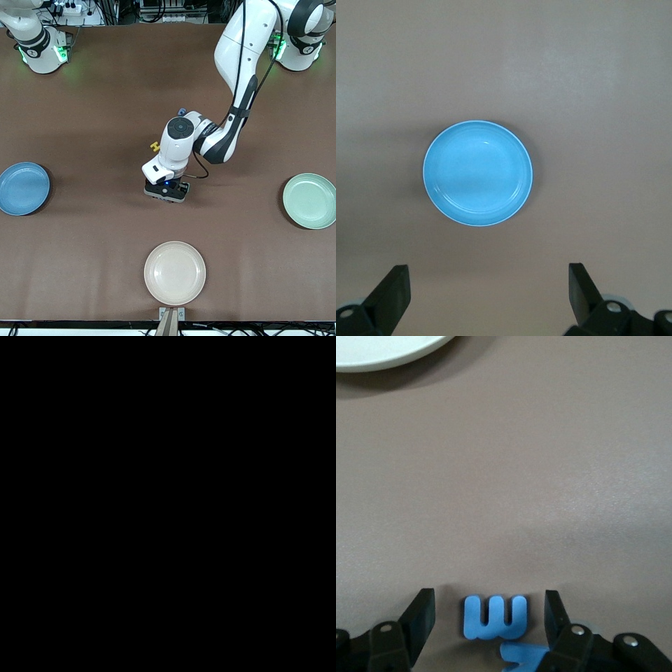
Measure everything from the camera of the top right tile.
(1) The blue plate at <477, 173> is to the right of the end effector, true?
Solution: no
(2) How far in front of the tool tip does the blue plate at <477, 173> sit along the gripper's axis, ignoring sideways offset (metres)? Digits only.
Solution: 0.345
